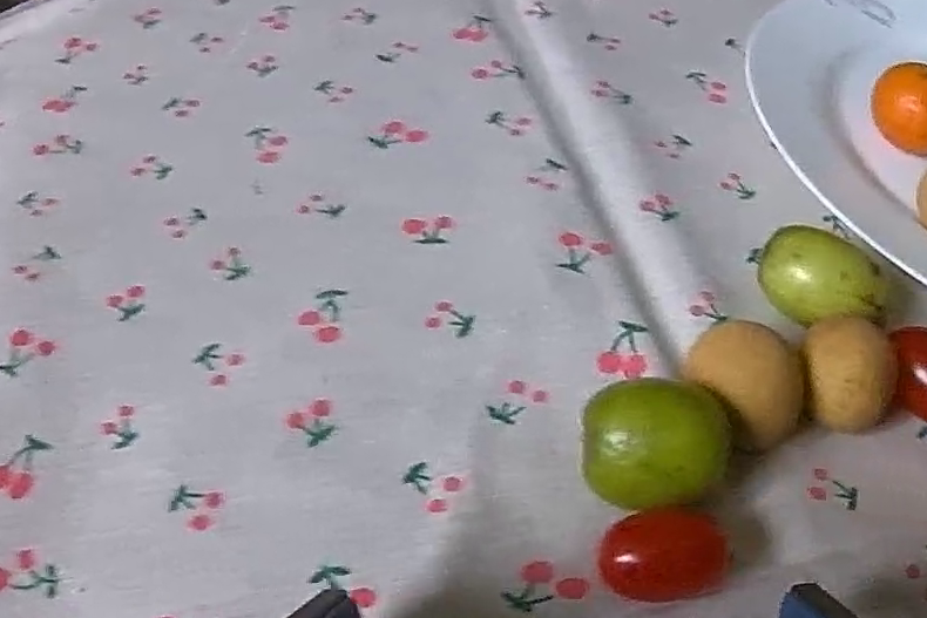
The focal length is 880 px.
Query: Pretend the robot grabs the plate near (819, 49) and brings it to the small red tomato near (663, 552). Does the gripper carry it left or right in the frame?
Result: Left
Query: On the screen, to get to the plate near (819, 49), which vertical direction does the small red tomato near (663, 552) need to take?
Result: Up
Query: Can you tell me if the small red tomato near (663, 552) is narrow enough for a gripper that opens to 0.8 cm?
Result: No
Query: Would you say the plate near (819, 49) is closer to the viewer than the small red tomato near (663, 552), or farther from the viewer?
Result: Farther
